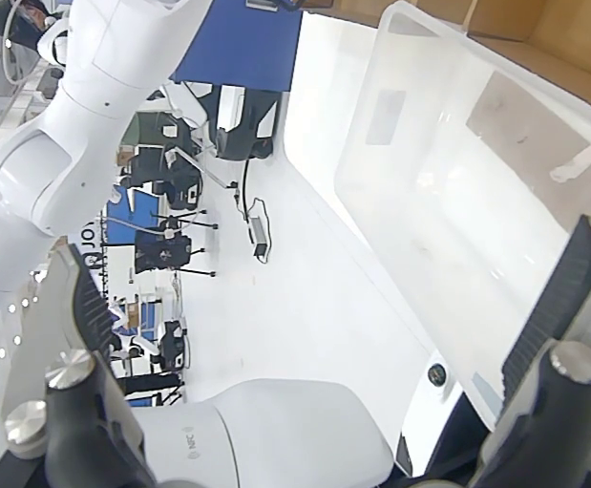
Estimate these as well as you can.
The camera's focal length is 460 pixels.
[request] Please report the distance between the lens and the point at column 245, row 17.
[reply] 137.5 centimetres.
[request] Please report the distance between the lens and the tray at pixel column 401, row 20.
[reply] 37.4 centimetres.
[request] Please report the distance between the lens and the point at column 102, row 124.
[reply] 48.2 centimetres.
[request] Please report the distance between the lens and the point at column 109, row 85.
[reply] 45.7 centimetres.
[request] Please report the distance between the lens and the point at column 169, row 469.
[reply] 45.7 centimetres.
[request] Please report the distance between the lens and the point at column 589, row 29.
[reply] 30.9 centimetres.
